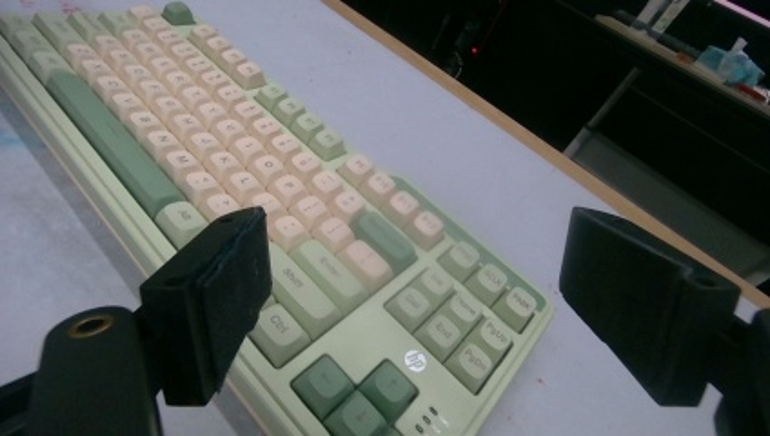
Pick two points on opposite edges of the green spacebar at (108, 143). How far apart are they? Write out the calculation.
Real size ≈ 1.8 cm
Opposite edges: (98, 152), (126, 129)
Apparent size = √((126 − 98)² + (152 − 129)²) = 36 px
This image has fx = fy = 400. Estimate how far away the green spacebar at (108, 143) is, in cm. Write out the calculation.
Depth = focal length × real size ÷ apparent size = 400 × 1.8 ÷ 36 = 20.0 cm
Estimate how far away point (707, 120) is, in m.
1.312
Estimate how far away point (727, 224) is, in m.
1.391
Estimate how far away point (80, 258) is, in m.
0.182
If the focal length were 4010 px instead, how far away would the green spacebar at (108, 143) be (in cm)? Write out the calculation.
Depth = focal length × real size ÷ apparent size = 4010 × 1.8 ÷ 36 = 200.5 cm
